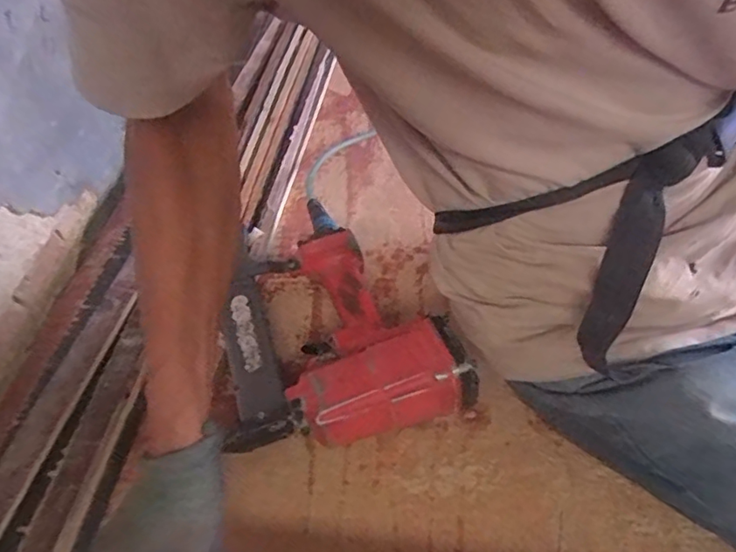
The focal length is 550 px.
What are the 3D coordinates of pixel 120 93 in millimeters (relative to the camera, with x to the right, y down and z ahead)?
(-127, -94, 283)

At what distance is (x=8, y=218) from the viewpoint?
663mm

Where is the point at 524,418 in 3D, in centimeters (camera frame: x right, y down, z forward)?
(15.0, 13.7, 52.8)

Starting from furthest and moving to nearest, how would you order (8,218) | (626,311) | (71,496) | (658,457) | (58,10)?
(58,10)
(8,218)
(71,496)
(658,457)
(626,311)

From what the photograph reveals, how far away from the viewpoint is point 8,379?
641 millimetres

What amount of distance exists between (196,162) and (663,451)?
16.16 inches

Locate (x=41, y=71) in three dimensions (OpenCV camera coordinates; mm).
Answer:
(-437, -274, 737)

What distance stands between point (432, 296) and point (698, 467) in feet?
1.040

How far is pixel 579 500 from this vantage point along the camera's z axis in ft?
1.566

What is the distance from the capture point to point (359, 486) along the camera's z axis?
1.629ft

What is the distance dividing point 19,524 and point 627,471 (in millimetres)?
518

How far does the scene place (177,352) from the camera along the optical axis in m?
0.364

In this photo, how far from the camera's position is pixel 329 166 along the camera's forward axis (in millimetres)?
862

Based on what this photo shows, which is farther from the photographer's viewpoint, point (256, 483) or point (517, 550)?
point (256, 483)

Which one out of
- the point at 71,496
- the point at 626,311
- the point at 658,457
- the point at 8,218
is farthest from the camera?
the point at 8,218

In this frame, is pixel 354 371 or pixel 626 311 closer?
pixel 626 311

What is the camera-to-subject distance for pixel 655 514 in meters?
0.464

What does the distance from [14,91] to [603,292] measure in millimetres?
720

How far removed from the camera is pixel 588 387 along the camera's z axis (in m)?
0.444

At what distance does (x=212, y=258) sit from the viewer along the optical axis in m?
0.398

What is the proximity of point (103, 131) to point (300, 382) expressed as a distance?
593mm

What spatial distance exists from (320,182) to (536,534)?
55.9 centimetres
